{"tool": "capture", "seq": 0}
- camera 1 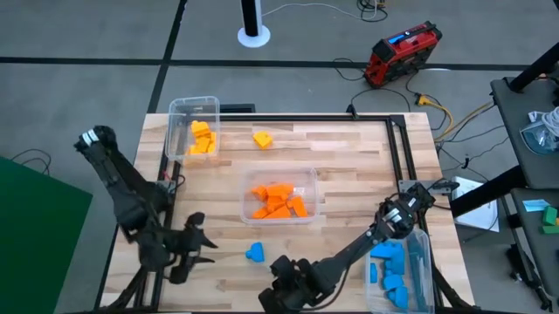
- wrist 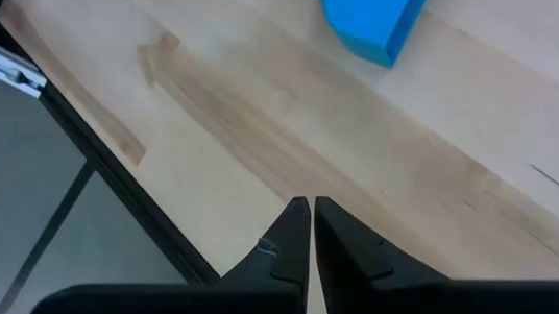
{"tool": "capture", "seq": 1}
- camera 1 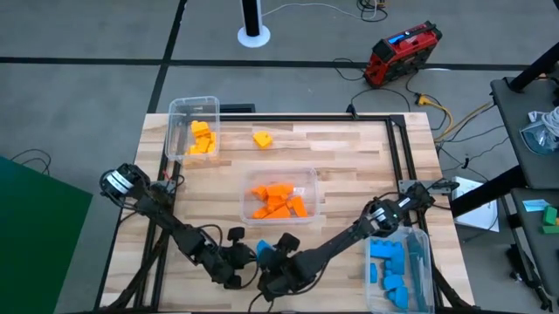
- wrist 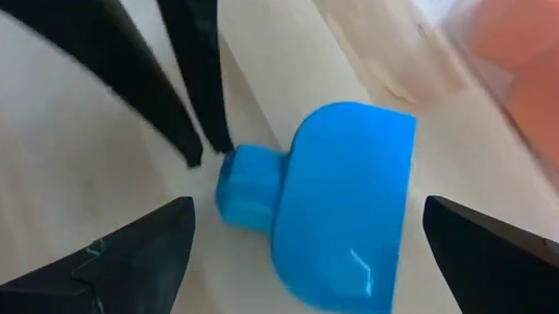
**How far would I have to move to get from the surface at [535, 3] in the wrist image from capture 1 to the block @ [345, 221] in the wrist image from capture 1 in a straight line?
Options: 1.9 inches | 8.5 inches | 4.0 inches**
4.0 inches

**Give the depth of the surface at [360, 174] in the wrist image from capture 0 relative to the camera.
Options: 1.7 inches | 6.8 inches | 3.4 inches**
6.8 inches

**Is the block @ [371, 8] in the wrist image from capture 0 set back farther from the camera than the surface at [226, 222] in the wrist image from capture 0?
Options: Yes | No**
No

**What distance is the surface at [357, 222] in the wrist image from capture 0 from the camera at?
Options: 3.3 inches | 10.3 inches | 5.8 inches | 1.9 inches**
3.3 inches

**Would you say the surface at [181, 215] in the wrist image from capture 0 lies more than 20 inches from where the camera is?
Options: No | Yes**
No

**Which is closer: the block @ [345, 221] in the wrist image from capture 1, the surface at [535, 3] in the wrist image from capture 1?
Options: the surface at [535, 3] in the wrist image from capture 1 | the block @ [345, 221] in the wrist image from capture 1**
the block @ [345, 221] in the wrist image from capture 1

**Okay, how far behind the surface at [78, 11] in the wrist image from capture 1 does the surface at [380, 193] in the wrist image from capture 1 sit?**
1.1 inches.

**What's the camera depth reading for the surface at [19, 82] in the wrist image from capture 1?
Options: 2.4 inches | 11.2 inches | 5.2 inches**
5.2 inches

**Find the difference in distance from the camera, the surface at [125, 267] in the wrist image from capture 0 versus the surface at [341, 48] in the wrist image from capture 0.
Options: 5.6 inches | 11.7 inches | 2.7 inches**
2.7 inches

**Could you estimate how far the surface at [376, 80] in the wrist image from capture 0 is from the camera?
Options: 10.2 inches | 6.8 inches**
6.8 inches

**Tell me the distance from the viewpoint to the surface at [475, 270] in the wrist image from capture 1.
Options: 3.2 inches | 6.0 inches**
3.2 inches

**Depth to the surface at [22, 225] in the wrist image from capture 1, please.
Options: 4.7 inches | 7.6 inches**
4.7 inches

